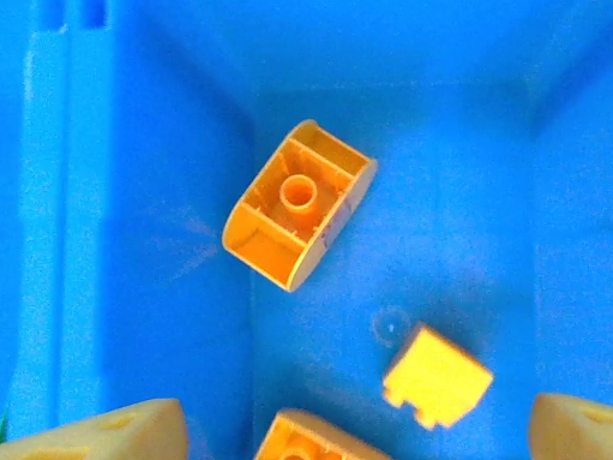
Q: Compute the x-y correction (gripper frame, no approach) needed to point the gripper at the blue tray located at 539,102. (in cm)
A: It's 7.9 centimetres to the right and 4.1 centimetres up in the gripper's frame.
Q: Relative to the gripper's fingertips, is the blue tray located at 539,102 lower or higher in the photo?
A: The blue tray located at 539,102 is higher in the photo.
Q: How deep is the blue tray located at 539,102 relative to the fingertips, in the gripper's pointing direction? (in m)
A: Close to 0.137 metres.
